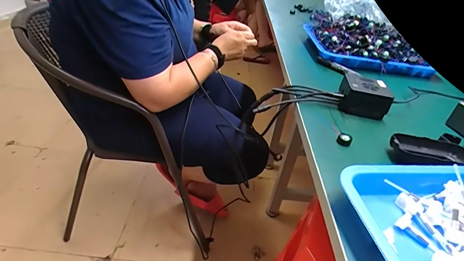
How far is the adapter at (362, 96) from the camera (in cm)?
55.7
